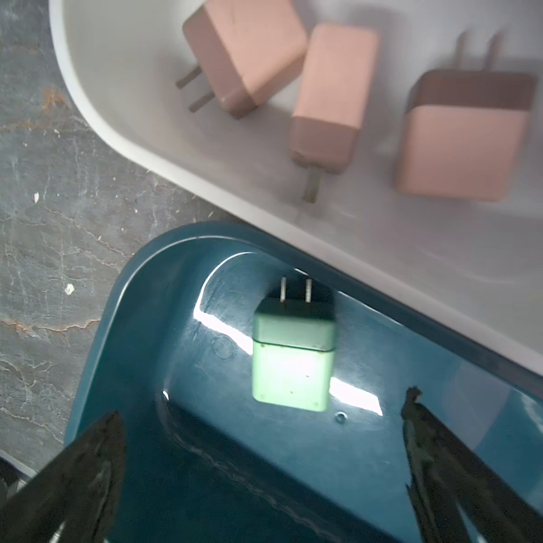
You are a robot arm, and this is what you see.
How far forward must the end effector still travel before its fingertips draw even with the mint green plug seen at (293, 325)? That'd be 61 millimeters.
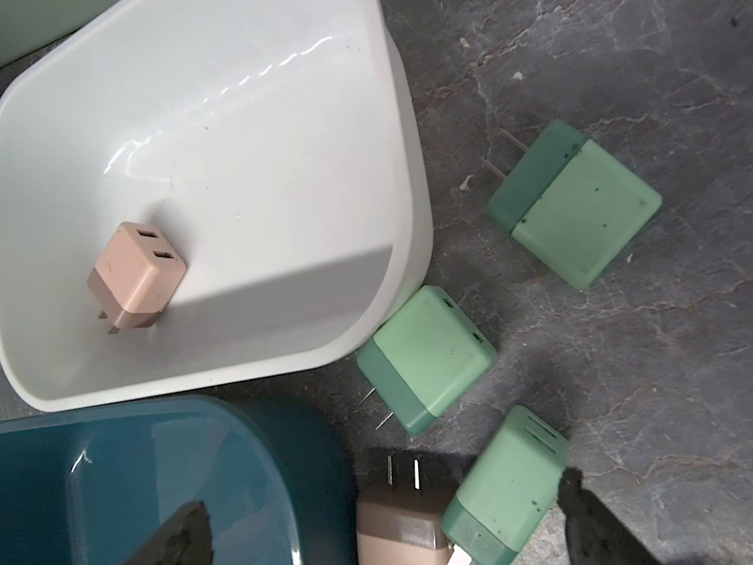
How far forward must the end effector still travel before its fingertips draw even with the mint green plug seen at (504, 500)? That'd be 42 millimeters.
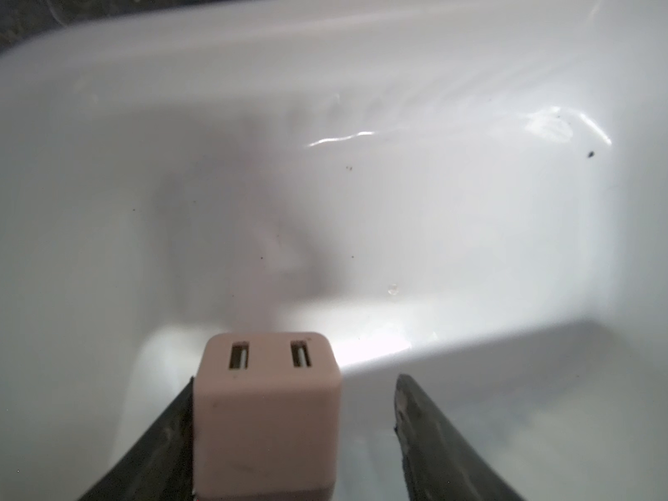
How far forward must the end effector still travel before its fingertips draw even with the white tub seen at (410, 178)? That'd be 55 millimeters.
